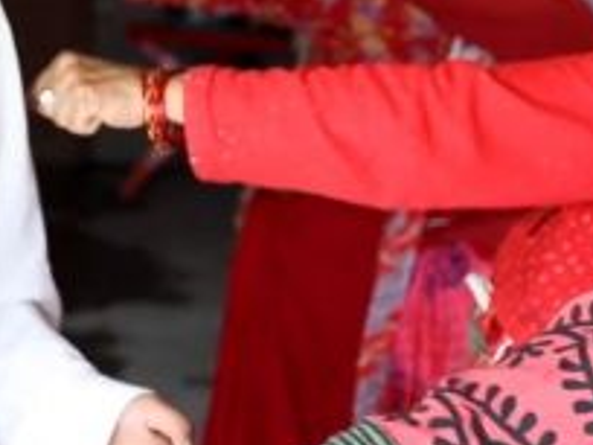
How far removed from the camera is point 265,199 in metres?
3.20

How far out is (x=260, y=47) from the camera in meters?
7.38

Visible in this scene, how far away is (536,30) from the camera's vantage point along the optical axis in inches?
97.6

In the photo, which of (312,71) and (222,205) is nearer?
(312,71)

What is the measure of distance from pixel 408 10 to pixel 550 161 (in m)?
1.44

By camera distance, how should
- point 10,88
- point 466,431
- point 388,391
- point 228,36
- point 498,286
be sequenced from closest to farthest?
point 466,431 → point 10,88 → point 498,286 → point 388,391 → point 228,36

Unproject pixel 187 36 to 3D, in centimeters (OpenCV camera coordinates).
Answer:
(-48, -83, 748)

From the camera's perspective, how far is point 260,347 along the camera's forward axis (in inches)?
125

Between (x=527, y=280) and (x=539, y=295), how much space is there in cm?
4

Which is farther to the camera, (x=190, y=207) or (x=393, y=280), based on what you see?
(x=190, y=207)

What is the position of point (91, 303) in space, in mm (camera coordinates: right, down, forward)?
(-706, 280, 5839)

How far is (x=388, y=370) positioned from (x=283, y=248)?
39 centimetres

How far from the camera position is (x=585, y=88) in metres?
1.69

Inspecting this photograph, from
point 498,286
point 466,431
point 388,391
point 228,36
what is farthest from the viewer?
point 228,36

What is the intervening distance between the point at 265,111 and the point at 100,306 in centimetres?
424

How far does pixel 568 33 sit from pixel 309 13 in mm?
799

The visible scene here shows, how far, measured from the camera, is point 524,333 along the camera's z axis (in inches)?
69.1

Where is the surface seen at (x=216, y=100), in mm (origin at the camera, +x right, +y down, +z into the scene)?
(-78, -119, 1639)

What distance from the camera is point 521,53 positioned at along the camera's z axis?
2.53m

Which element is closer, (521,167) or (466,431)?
(466,431)

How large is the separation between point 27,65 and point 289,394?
203 inches

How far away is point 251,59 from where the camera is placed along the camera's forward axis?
7539 millimetres

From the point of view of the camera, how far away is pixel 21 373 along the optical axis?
1438 mm
